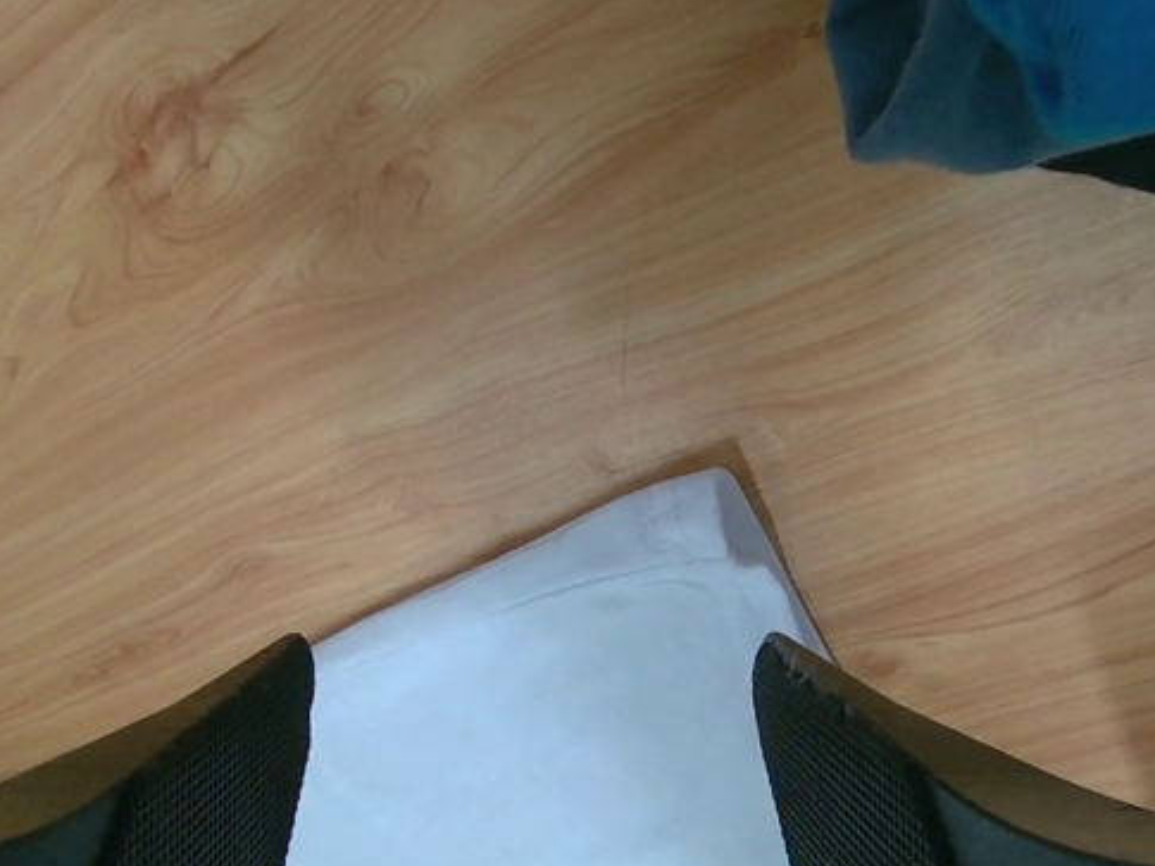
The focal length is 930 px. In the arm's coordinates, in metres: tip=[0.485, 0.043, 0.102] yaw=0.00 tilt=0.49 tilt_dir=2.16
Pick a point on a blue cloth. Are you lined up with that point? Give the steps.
Blue cloth: at (977, 67)
Where the gripper would land: (636, 470)
Error right in the picture ≈ 0.050 m
Error up in the picture ≈ 0.085 m
Picture right, in the arm's axes = (cos(yaw), sin(yaw)) = (cos(0.00), sin(0.00)) = (1.000, 0.000)
Picture up, in the arm's axes = (-sin(yaw), cos(yaw)) = (0.000, 1.000)
Move = error right × picture right + error up × picture up = 0.050 × (1.000, 0.000) + 0.085 × (0.000, 1.000) = (0.050, 0.085) m
Goal = tip + move = (0.485, 0.043) + (0.050, 0.085) = (0.535, 0.128) m
Length of the move = √(0.050² + 0.085²) = 0.099 m
Lined up (within 0.02 m)? 0.099 ≥ 0.02, so no
